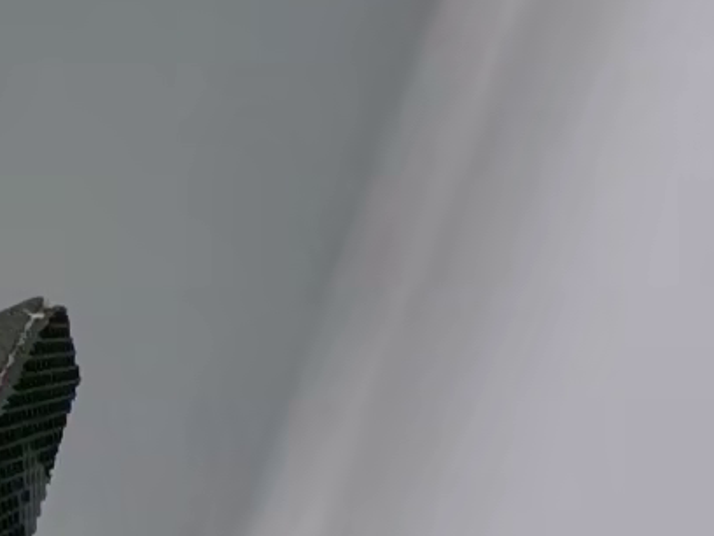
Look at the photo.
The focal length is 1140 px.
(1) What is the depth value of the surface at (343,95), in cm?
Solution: The surface at (343,95) sits about 62.7 centimetres away.
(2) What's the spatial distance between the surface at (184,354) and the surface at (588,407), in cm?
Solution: It's about 26.8 centimetres.
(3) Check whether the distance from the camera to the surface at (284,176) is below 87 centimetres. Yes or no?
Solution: yes
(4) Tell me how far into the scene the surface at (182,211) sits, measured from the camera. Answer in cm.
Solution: 63.2 centimetres from the camera.
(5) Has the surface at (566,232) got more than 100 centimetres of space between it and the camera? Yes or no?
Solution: no
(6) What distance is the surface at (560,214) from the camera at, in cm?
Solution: Around 54.0 centimetres.
